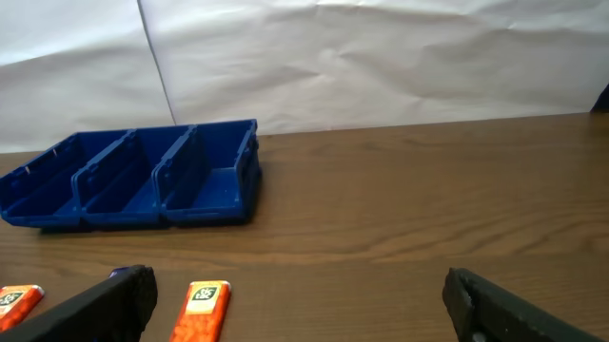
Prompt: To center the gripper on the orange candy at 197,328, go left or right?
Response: left

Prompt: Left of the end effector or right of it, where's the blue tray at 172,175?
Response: left

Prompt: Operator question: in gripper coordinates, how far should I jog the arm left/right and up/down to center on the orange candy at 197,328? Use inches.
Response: left 3 in, down 6 in

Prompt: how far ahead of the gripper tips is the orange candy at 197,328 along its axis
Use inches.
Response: 3 in

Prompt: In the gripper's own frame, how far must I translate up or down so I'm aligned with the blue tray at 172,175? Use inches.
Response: down 4 in

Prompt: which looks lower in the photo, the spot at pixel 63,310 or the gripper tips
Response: the spot at pixel 63,310

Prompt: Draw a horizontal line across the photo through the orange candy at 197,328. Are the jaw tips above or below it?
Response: above

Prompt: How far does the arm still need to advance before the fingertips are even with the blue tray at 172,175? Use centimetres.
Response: 26 cm

